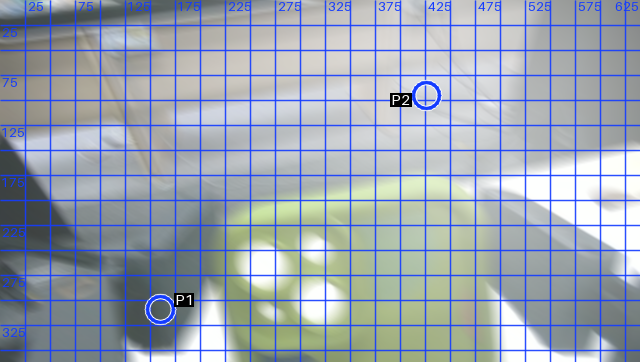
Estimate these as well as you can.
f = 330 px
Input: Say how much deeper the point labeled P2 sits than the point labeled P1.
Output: 1.942 m
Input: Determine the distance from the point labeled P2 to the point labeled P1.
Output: 2.135 m
